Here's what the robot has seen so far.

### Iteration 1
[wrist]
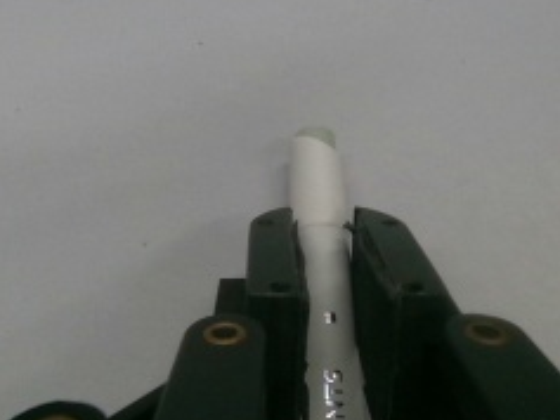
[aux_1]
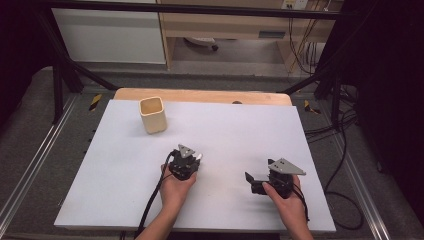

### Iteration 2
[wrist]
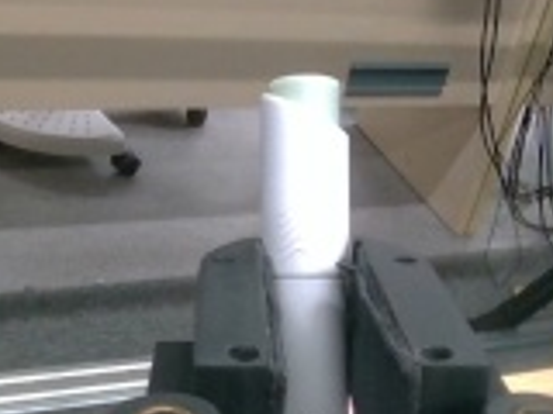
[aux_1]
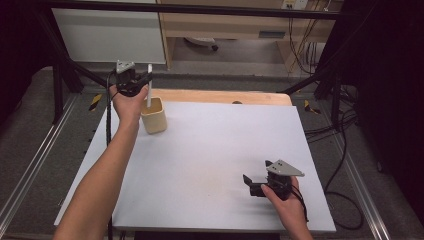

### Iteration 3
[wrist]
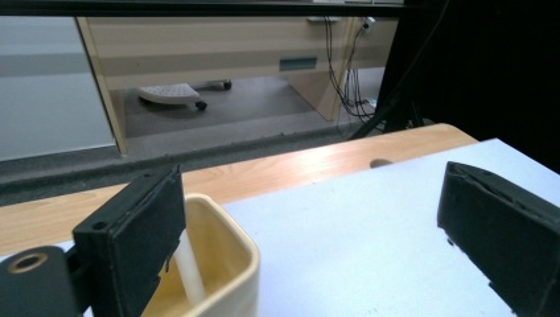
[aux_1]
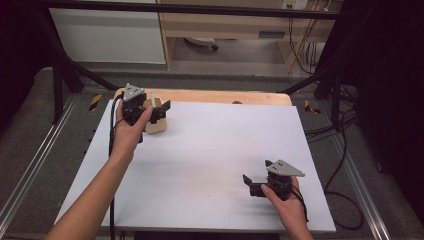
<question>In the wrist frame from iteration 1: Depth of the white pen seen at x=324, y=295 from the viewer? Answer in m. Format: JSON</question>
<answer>{"result_m": 0.091}</answer>
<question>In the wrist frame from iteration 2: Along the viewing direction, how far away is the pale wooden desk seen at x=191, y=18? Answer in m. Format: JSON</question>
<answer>{"result_m": 1.268}</answer>
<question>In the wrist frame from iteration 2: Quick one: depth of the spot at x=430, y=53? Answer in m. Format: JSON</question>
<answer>{"result_m": 1.451}</answer>
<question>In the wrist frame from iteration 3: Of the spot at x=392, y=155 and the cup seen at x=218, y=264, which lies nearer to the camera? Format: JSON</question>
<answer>{"result": "cup seen at x=218, y=264"}</answer>
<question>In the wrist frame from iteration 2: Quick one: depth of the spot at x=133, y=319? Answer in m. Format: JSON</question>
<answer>{"result_m": 1.337}</answer>
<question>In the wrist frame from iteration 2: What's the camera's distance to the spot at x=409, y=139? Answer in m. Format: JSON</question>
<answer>{"result_m": 1.891}</answer>
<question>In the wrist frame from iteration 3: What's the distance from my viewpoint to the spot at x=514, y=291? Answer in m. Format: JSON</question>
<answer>{"result_m": 0.067}</answer>
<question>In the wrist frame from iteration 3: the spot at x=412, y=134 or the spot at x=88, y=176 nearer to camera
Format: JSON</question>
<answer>{"result": "spot at x=412, y=134"}</answer>
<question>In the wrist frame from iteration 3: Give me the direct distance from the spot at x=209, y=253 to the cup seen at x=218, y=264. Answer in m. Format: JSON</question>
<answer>{"result_m": 0.013}</answer>
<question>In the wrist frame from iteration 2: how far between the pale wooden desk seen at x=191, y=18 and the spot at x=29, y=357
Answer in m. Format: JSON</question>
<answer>{"result_m": 0.628}</answer>
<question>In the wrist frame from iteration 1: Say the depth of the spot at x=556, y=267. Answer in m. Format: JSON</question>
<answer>{"result_m": 0.123}</answer>
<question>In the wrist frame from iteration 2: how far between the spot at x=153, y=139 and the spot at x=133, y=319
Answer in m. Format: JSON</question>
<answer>{"result_m": 0.691}</answer>
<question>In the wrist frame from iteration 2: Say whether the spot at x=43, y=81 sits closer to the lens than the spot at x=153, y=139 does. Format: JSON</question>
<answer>{"result": true}</answer>
